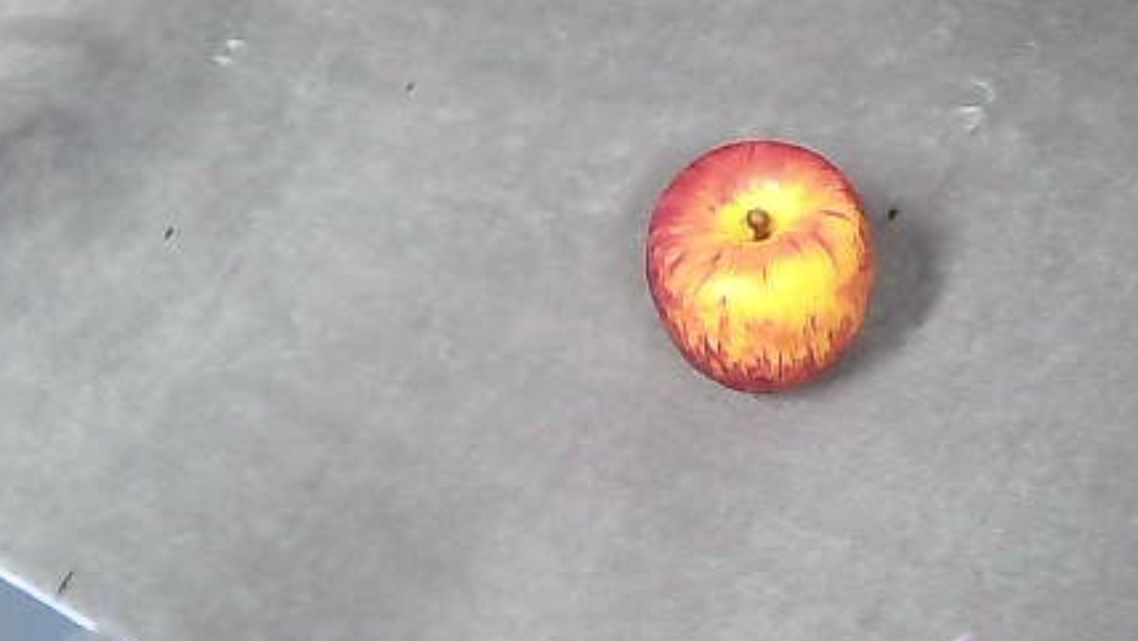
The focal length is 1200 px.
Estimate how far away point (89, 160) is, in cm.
55.4
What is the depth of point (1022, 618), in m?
0.347
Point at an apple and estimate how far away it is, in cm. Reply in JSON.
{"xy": [756, 232], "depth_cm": 36.2}
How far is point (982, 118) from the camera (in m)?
0.424
